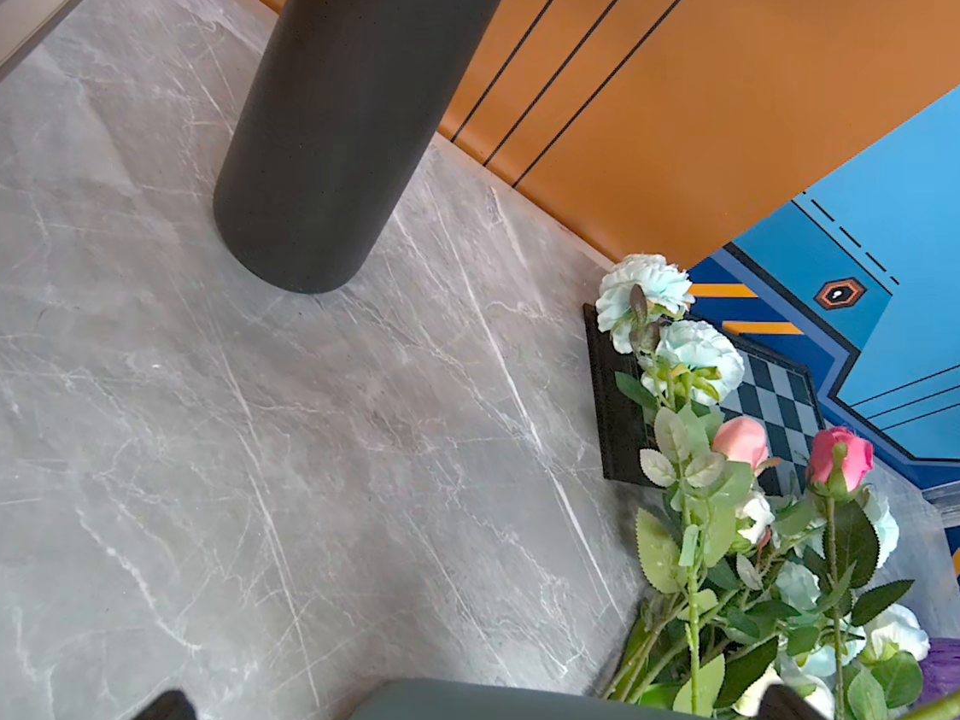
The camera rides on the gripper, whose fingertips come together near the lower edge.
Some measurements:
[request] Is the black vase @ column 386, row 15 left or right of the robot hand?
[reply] left
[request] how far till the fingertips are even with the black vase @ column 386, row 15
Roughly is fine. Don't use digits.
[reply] twenty-one centimetres
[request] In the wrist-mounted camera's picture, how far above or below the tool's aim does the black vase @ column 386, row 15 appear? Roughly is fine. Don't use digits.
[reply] eleven centimetres up
